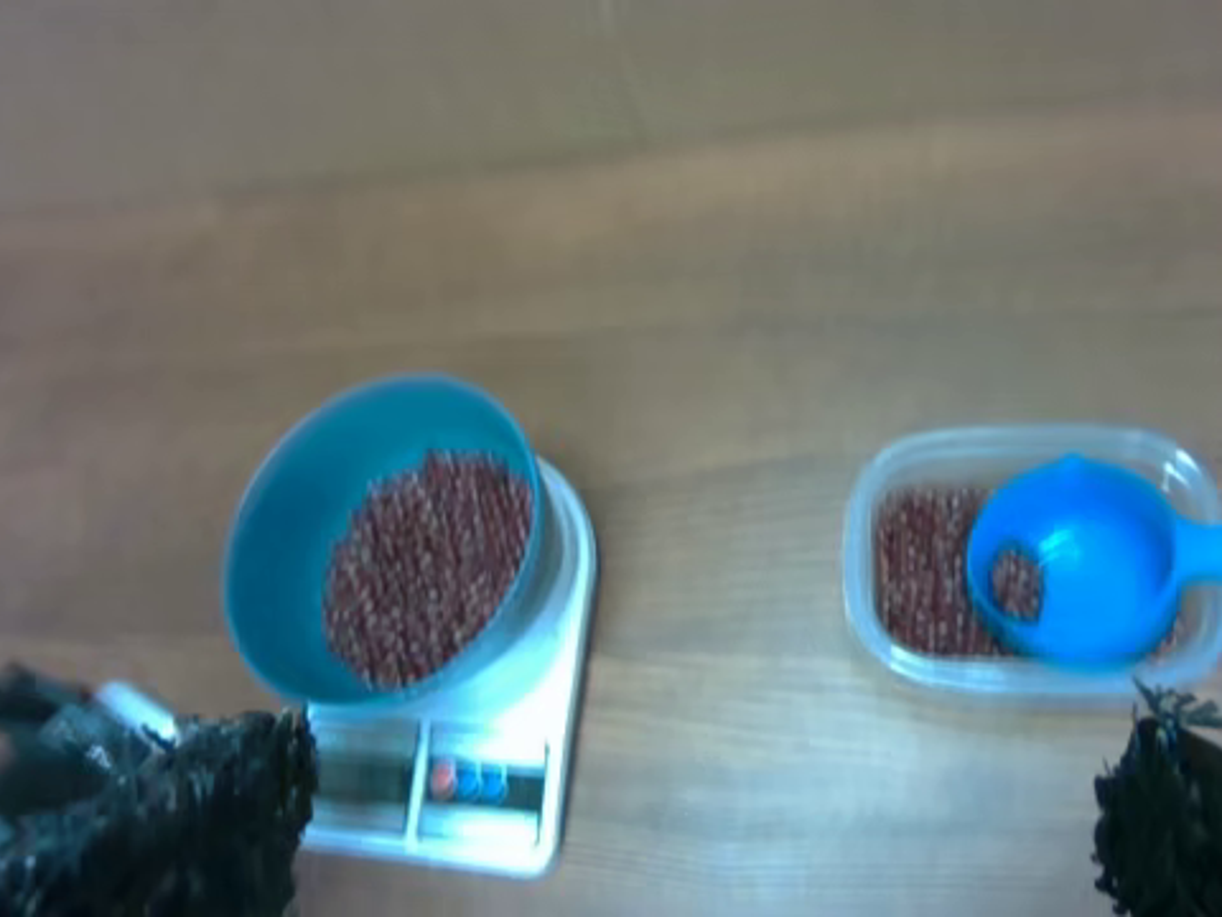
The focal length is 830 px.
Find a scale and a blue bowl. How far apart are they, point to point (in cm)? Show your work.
Scale: pixel (441, 767), depth ≈ 42.6 cm
Blue bowl: pixel (367, 434), depth ≈ 45.1 cm
Offset across the image ≈ 18.0 cm
Depth offset = 45.1 - 42.6 = 2.5 cm
Straight-line distance = √(offset across the image² + depth offset²) = √(18.0² + 2.5²) = 18.2 cm
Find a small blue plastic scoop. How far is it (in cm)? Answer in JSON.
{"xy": [1075, 518], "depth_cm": 39.1}
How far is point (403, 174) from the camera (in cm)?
65.1
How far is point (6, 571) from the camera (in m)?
0.56
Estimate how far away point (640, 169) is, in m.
0.60
